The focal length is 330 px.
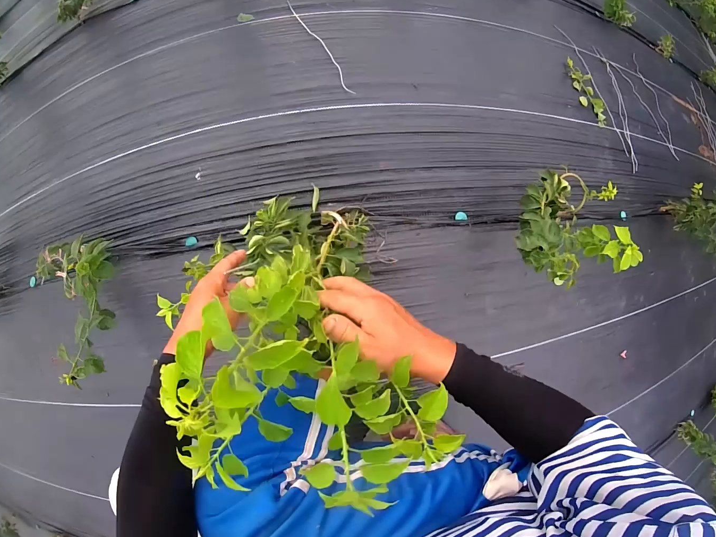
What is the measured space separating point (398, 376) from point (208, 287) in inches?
8.72

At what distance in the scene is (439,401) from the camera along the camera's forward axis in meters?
0.249

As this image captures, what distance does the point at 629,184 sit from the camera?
0.715 metres

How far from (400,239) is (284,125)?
0.352 m

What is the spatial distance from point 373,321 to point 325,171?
1.399 feet

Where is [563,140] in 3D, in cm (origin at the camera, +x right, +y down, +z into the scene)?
(54.9, -35.7, 70.7)

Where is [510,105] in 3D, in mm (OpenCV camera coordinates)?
(396, -441, 720)

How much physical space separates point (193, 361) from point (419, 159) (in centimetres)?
64.3

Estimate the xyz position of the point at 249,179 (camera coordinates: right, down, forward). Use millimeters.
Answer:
(-226, -185, 632)

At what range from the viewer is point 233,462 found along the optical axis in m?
0.202

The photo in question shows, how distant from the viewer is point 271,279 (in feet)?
0.849

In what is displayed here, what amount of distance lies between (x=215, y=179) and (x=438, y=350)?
1.851ft

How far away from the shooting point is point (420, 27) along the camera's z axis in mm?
693

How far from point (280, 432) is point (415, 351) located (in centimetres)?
14.7

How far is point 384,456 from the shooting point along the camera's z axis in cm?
20.2

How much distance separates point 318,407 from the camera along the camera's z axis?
0.201 m

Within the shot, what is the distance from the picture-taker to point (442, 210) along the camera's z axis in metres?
0.701

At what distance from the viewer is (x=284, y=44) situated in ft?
2.100
